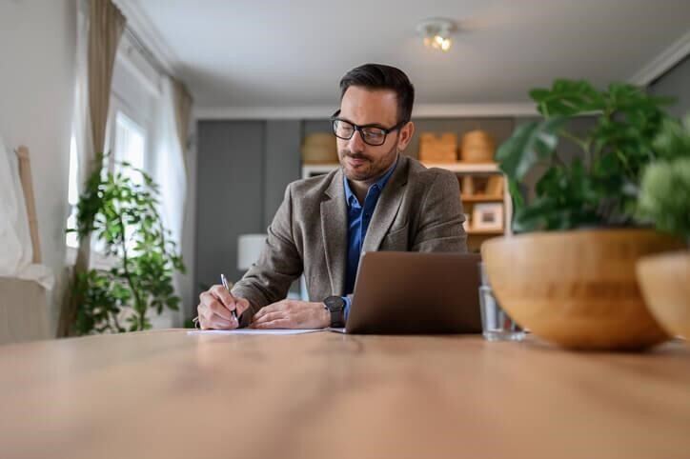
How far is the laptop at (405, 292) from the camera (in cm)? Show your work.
Edges: (353, 295), (479, 294)
Actual span: about 20.9 cm
Apparent span = sqrt((479 - 353)^2 + (295 - 294)^2) = 126 px
Focal length: about 670 px
Distance = focal length * actual span / apparent span = 670 * 20.9 / 126 = 111.1 cm
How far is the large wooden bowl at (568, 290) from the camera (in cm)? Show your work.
Edges: (480, 247), (679, 246)
Actual span: about 17.2 cm
Apparent span = sqrt((679 - 480)^2 + (247 - 246)^2) = 199 px
Distance = focal length * actual span / apparent span = 670 * 17.2 / 199 = 57.9 cm
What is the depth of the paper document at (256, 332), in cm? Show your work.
Edges: (187, 331), (317, 332)
Actual span: about 23.3 cm
Apparent span = sqrt((317 - 187)^2 + (332 - 331)^2) = 130 px
Distance = focal length * actual span / apparent span = 670 * 23.3 / 130 = 120.1 cm
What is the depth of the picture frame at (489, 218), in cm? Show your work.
Edges: (472, 216), (504, 216)
Actual span: about 28.8 cm
Apparent span = 504 - 472 = 32 px
Distance = focal length * actual span / apparent span = 670 * 28.8 / 32 = 603.0 cm
